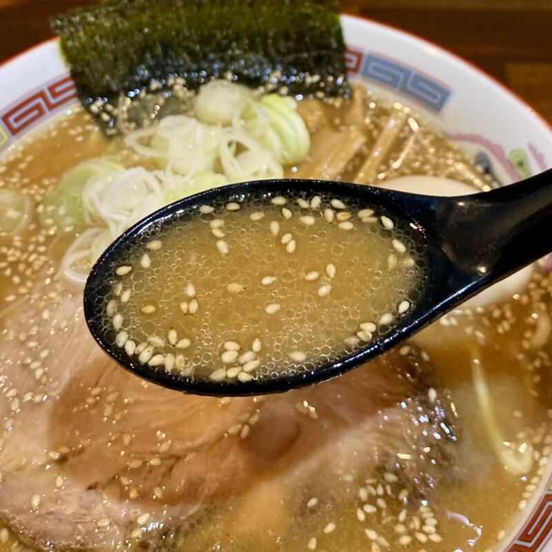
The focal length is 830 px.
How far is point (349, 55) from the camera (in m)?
0.26
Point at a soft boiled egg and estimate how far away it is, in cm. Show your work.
Location: (454, 190)
Edge pixels: (418, 176), (509, 297)
Apparent span = √((509 - 418)² + (297 - 176)²) = 151 px
Physical span ≈ 4.3 cm
Depth = focal length · physical span / apparent span = 830 · 4.3 / 151 = 23.6 cm
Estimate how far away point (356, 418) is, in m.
0.21
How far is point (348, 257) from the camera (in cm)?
18.7
